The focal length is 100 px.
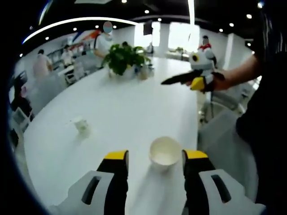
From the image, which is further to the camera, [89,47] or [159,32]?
[159,32]

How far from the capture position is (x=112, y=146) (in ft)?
0.963

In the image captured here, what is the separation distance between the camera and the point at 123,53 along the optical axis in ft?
1.876

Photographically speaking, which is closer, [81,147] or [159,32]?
[81,147]

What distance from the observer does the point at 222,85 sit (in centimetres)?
26.6

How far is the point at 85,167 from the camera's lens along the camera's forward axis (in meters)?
0.213

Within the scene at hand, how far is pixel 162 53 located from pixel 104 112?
16.711 ft

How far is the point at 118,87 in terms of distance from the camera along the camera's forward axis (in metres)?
0.625

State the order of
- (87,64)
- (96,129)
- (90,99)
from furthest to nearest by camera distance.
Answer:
(87,64)
(90,99)
(96,129)

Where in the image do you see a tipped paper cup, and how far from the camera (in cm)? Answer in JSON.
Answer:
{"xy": [164, 151], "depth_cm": 20.6}

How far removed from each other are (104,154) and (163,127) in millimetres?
246

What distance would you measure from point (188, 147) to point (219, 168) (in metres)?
0.138

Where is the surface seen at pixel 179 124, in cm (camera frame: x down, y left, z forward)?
(5.9, -10.7, 38.9)

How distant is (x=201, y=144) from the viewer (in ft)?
1.045

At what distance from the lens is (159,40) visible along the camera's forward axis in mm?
4086

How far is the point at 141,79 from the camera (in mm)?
745

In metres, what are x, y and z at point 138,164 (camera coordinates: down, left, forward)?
(0.164, 0.045, 0.254)

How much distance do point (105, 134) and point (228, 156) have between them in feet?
1.400
